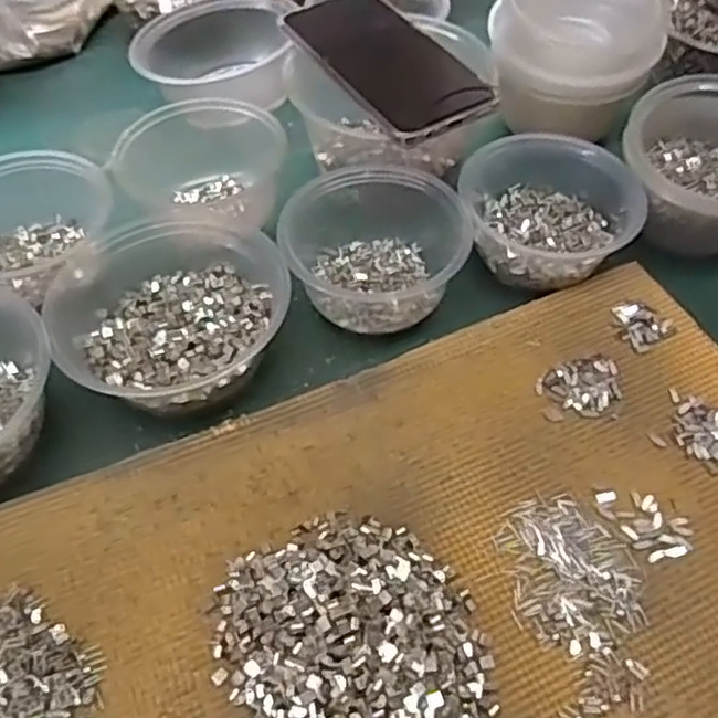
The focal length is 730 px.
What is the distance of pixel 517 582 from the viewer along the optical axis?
1.183 ft

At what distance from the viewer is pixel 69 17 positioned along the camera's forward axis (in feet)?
2.16

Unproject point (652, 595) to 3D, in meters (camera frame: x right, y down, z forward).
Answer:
(0.142, 0.114, 0.355)

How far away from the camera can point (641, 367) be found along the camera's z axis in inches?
17.18

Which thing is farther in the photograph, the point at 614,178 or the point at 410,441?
the point at 614,178

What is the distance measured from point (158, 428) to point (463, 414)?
177mm

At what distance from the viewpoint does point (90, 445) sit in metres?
0.43

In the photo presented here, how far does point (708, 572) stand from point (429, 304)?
21.7 cm

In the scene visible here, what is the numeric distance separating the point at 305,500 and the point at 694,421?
8.70 inches

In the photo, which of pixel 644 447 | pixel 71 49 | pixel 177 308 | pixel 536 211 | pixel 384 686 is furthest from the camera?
pixel 71 49

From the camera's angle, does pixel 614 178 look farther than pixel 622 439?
Yes

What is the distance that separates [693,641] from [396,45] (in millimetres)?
394

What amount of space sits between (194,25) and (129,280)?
0.32m

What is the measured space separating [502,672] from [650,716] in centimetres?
6.5

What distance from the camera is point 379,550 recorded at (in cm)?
36.6

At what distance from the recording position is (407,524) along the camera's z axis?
14.98 inches

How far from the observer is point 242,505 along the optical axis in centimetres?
39.3

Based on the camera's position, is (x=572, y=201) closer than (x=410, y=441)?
No

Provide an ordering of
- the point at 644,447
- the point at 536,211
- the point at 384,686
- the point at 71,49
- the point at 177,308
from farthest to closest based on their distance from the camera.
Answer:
the point at 71,49, the point at 536,211, the point at 177,308, the point at 644,447, the point at 384,686

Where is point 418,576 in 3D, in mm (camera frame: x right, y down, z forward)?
(29, 105, 356)

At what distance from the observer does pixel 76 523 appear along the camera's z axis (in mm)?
387

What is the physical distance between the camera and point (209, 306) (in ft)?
1.46

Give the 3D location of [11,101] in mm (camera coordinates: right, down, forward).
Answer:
(-296, -220, 627)
